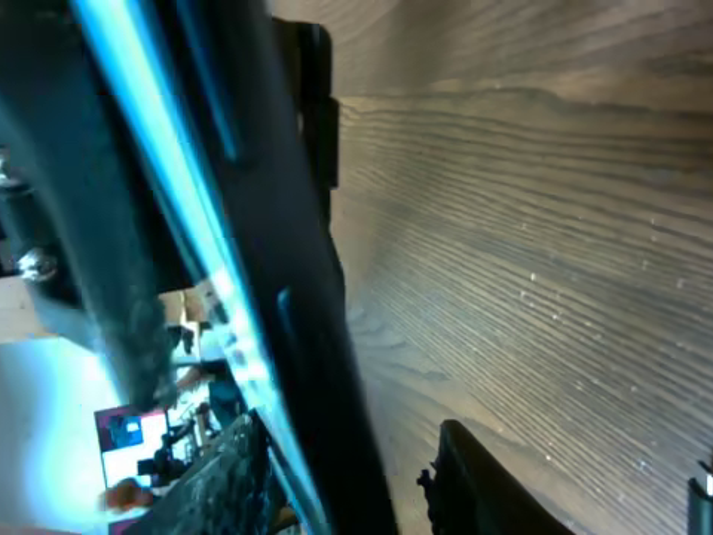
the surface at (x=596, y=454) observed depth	18.7 centimeters
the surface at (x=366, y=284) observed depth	37.8 centimeters
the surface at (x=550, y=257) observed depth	19.9 centimeters
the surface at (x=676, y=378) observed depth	15.4 centimeters
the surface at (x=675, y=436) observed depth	15.7 centimeters
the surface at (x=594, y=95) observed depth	17.2 centimeters
